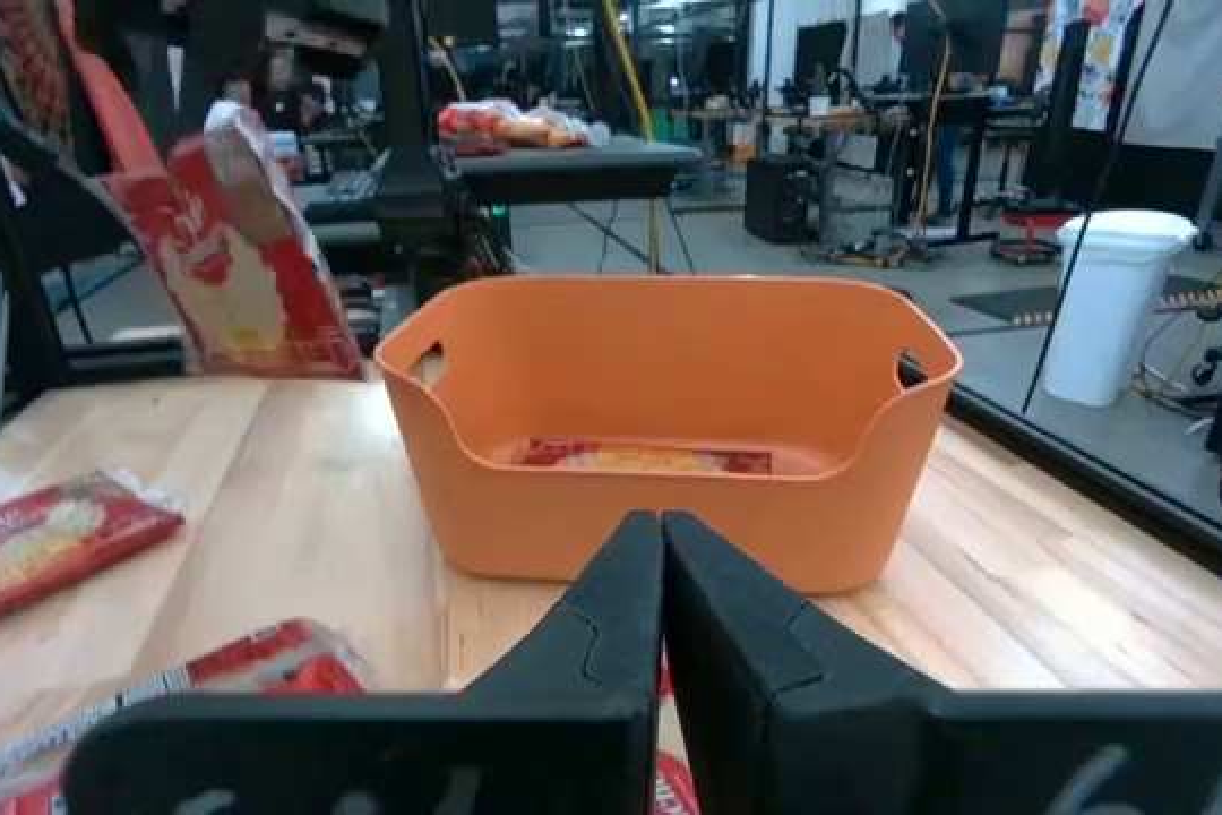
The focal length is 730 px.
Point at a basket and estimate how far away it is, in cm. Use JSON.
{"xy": [700, 376], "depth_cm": 48.8}
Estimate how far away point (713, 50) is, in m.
4.35
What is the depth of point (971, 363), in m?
2.69
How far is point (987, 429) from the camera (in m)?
0.52
